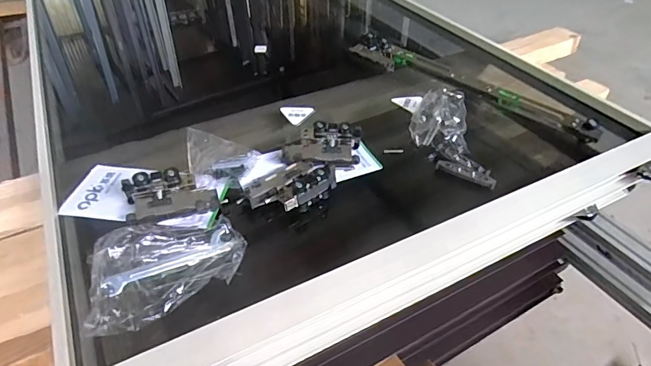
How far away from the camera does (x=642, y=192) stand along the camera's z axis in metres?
1.423

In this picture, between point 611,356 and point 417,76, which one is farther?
point 611,356

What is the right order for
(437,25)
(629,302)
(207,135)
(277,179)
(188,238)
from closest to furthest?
(188,238), (277,179), (207,135), (629,302), (437,25)

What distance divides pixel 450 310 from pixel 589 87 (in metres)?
0.648

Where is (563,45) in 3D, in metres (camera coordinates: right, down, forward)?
(0.474, -0.275, 0.865)

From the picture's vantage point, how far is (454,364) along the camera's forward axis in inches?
34.74

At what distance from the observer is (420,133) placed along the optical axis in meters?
0.541

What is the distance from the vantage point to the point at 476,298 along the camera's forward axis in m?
0.746

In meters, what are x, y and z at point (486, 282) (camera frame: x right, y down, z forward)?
(0.274, 0.170, 0.740)

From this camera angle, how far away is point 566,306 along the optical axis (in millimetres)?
987

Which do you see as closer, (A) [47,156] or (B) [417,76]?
(A) [47,156]

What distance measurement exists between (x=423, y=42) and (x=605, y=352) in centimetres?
76.7

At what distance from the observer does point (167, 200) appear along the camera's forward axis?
43.8cm

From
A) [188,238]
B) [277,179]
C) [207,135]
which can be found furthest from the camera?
[207,135]

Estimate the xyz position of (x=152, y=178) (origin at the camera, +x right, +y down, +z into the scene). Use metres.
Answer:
(-0.178, -0.004, 0.445)

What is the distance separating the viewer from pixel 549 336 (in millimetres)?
934

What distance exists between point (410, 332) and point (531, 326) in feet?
1.251

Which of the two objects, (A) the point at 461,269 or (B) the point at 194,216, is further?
(A) the point at 461,269

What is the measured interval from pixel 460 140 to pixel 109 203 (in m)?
0.405

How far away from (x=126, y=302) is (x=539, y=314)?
0.904 m

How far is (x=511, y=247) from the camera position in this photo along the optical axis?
58.2 cm

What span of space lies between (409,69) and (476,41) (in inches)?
7.44

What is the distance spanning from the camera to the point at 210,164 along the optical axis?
0.488m
